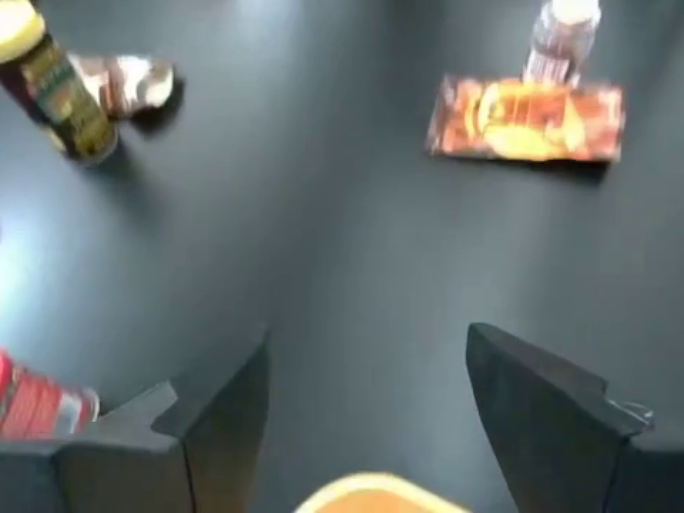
Operator: A vertical line starts at the photo's centre and slides sideways. To cross the brown packet at (513,120) before reaching a side edge, which way should it slide, left or right? Format: JSON
Robot: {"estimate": "right"}
Operator: To shift a zoomed-in viewing window from the yellow-lidded jar at (6,42) over to the brown packet at (513,120), would the window move left or right? Format: JSON
Robot: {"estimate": "right"}
Operator: If this photo were flipped top to bottom, which half would the yellow-lidded jar at (6,42) appear in, right or left? Format: JSON
Robot: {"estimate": "left"}
Operator: If rows were numbered upward starting from the bottom edge, which of the yellow-lidded jar at (6,42) or the brown packet at (513,120) would be in a higher-numbered row? Format: JSON
Robot: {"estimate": "the yellow-lidded jar"}
